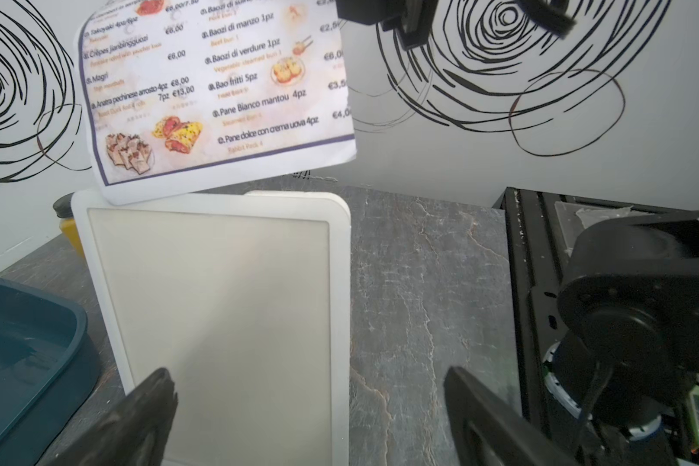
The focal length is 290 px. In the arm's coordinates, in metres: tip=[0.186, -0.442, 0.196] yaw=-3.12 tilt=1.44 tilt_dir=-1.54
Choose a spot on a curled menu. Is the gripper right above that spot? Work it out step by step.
Curled menu: pixel (213, 68)
Going straight down, the gripper lands: below the picture
Offset right in the picture ≈ -0.039 m
Offset up in the picture ≈ 0.096 m
Picture right, in the arm's axes = (cos(yaw), sin(yaw)) = (cos(-3.12), sin(-3.12)) = (-1.000, -0.022)
Picture up, in the arm's axes = (-sin(yaw), cos(yaw)) = (0.022, -1.000)
Move = offset right · picture right + offset up · picture up = -0.039 · (-1.000, -0.022) + 0.096 · (0.022, -1.000) = (0.041, -0.095) m
New position = tip + move = (0.186, -0.442) + (0.041, -0.095) = (0.227, -0.537) m
Distance to move = √(0.041² + (-0.095)²) = 0.103 m
Lined up (within 0.02 m)? 0.103 ≥ 0.02, so no
